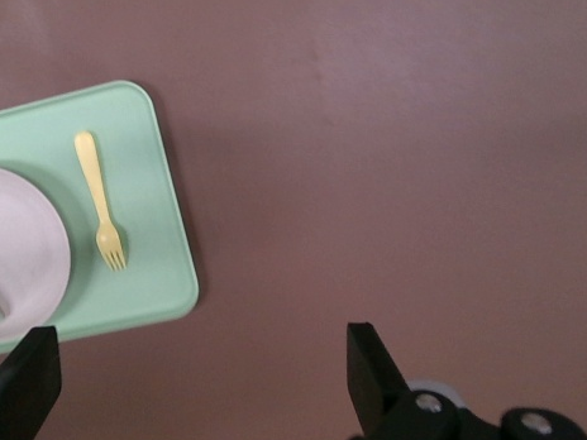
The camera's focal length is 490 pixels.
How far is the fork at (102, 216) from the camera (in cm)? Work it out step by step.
Physical size ≈ 15.7 cm
Opposite edges: (80, 132), (116, 269)
Size in pixels = √((116 - 80)² + (269 - 132)²) = 142 px
Distance from the camera = focal length × physical size / size in pixels = 490 × 15.7 / 142 = 54.2 cm
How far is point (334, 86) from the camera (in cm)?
51.3
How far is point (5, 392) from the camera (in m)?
0.114
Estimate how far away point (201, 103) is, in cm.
52.5
